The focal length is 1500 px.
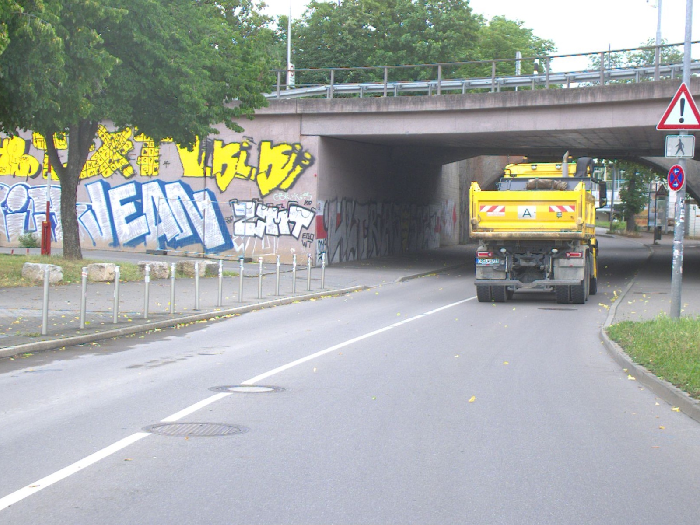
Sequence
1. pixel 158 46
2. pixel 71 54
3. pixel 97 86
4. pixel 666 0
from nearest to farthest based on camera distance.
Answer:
1. pixel 71 54
2. pixel 97 86
3. pixel 158 46
4. pixel 666 0

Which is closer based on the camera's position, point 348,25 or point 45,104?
point 45,104

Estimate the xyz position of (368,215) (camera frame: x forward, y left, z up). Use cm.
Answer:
(5678, -70, 179)

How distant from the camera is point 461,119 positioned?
47697mm

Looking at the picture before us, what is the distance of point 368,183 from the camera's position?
56.6 meters

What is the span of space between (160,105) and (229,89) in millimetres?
2074

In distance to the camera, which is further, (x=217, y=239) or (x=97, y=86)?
(x=217, y=239)

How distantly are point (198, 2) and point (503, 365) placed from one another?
23271 mm

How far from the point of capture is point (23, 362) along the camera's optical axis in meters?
17.7

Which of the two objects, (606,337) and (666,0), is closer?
(606,337)

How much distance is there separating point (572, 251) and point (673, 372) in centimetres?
1760

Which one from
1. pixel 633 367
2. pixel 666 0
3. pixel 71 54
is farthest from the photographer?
pixel 666 0

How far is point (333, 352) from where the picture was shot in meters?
20.2

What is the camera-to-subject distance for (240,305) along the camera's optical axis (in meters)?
29.9

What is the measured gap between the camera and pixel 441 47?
3059 inches

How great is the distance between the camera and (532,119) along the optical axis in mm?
45921

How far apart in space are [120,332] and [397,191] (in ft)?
133

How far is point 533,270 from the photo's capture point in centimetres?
3432

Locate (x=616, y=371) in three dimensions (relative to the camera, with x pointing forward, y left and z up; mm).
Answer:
(18142, -3211, -1305)

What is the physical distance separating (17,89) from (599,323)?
12.6 metres

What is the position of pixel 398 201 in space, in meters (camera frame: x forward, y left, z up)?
(62.82, -2.03, 2.54)

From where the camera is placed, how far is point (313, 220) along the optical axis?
50.9 metres

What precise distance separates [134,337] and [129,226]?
31.6m
